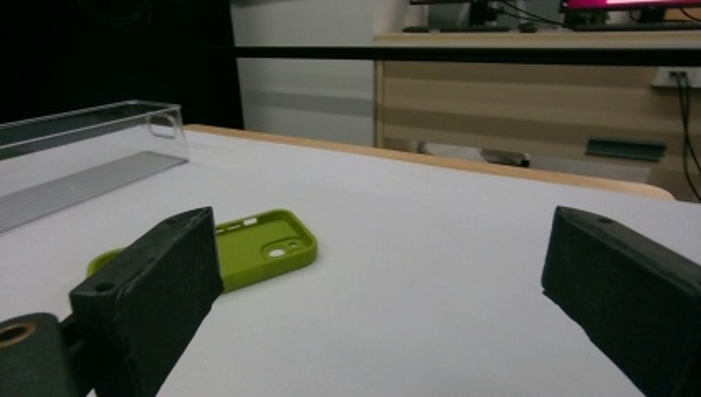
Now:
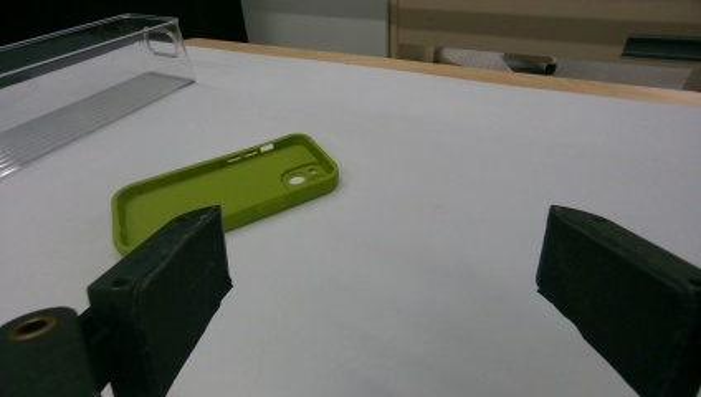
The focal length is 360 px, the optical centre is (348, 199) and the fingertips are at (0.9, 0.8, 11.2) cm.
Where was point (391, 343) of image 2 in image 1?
out of view
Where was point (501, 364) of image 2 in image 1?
out of view
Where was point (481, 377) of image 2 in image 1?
out of view
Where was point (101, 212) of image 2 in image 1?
[76, 277]
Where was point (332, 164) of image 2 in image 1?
[312, 238]
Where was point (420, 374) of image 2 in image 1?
out of view
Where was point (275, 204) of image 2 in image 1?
[252, 274]
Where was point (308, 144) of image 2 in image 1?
[290, 220]
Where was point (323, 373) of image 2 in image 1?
out of view
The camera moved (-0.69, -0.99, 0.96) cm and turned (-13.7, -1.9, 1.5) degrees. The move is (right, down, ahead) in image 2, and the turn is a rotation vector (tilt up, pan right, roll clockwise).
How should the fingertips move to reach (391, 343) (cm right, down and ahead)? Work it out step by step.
In image 1: out of view, so can't triangulate
Estimated depth ≈ 17.0 cm
Right of the camera = (x - centre x) × depth / focal length = (391 - 348) × 17.0 / 360 = 2.0 cm
Down from the camera = (y - centre y) × depth / focal length = (343 - 199) × 17.0 / 360 = 6.8 cm
From the fingertips = (right, down, depth) - fingertips = (2.0, 6.8, 17.0) - (0.9, 0.8, 11.2) = (1.1, 6.0, 5.8) cm
Would the fingertips close on that exact spot? no
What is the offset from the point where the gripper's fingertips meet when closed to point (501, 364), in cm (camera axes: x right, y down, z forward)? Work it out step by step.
In image 1: out of view, so can't triangulate
Estimated depth ≈ 15.8 cm
Right of the camera = (x - centre x) × depth / focal length = (501 - 348) × 15.8 / 360 = 6.7 cm
Down from the camera = (y - centre y) × depth / focal length = (364 - 199) × 15.8 / 360 = 7.2 cm
From the fingertips = (right, down, depth) - fingertips = (6.7, 7.2, 15.8) - (0.9, 0.8, 11.2) = (5.8, 6.4, 4.6) cm
Would the fingertips close on that exact spot? no
